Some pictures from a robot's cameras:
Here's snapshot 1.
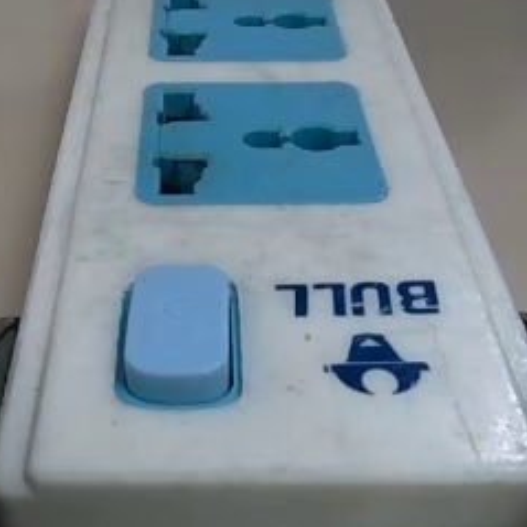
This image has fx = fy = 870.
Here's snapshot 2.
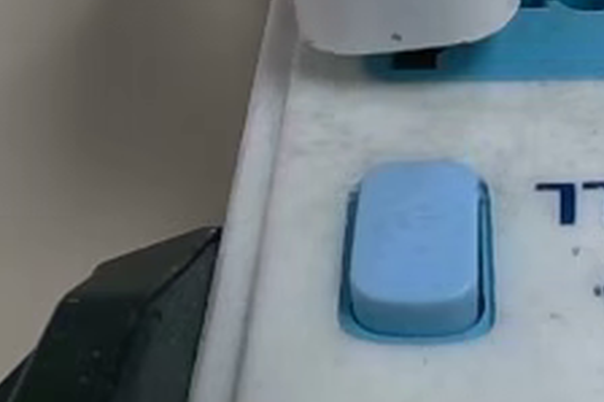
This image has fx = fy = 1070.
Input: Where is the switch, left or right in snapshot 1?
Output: left
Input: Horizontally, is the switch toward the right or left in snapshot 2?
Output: right
